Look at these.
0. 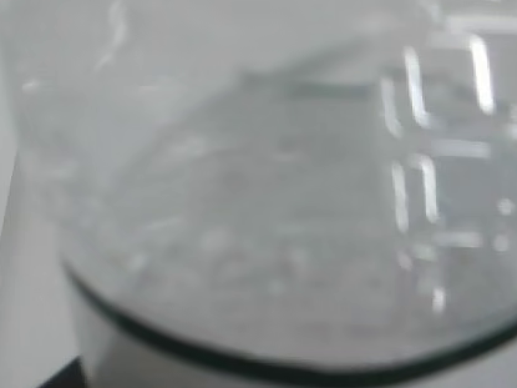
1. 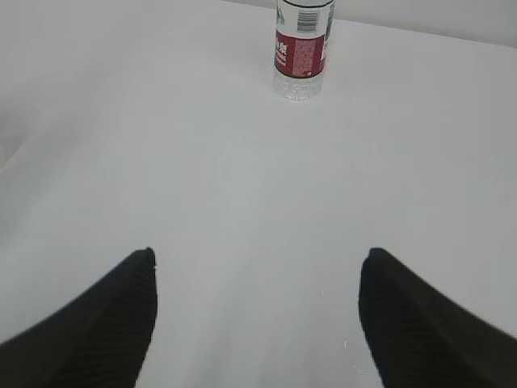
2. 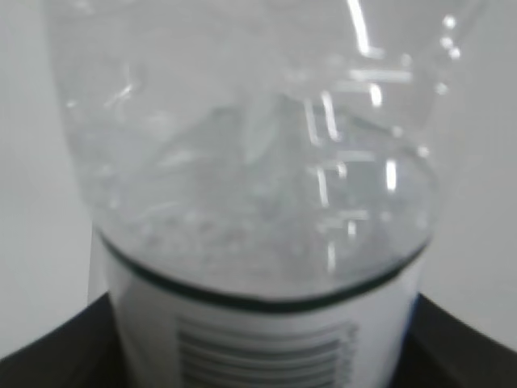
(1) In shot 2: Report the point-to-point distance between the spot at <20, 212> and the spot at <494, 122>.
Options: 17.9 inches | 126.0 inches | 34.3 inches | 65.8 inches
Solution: 17.9 inches
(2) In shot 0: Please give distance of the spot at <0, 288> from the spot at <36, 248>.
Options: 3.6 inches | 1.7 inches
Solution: 1.7 inches
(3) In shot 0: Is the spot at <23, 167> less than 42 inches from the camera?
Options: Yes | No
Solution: Yes
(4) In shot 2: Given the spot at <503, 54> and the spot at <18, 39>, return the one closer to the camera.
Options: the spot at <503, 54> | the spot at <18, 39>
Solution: the spot at <503, 54>
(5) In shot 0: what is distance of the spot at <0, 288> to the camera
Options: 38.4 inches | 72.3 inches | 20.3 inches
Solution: 20.3 inches
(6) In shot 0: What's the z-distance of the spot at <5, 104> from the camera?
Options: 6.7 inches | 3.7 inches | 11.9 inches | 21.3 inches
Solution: 21.3 inches
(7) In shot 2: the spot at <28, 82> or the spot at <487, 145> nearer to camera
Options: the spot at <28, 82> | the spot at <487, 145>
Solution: the spot at <487, 145>
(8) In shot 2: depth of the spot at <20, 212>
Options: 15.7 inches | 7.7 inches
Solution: 15.7 inches
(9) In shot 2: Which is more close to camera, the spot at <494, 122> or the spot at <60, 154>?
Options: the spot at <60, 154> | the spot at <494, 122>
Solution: the spot at <494, 122>
